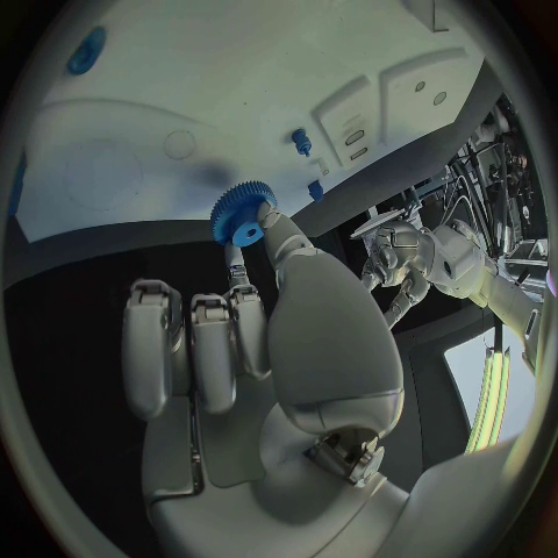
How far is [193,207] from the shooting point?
156 millimetres

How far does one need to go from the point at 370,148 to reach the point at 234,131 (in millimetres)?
168

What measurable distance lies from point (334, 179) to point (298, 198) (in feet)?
0.214

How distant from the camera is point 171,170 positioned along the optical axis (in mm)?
97

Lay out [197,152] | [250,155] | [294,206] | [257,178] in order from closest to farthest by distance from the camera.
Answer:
[197,152] < [250,155] < [257,178] < [294,206]

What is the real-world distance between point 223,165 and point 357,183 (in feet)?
0.877

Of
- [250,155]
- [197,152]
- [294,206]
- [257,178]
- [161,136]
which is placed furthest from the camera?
[294,206]

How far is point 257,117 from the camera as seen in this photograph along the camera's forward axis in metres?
0.091

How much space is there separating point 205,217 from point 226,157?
0.091 meters

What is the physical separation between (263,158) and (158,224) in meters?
0.134

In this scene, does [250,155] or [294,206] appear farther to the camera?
[294,206]

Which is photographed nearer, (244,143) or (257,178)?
(244,143)

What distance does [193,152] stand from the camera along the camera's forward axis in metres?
0.094

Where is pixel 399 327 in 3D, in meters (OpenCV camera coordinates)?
(2.379, 0.738, 2.376)

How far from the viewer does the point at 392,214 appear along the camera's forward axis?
3.630ft

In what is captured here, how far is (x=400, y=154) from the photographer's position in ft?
0.629

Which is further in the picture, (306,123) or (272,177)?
(272,177)

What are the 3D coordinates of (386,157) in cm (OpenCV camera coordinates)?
(19.0, -16.5, 19.5)

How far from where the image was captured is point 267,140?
115 mm

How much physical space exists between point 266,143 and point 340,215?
43.7 cm

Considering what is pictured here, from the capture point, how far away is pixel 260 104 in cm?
8.1

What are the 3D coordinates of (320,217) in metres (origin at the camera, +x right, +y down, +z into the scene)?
(0.131, -0.140, 0.424)

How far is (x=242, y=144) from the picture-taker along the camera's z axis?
0.358ft
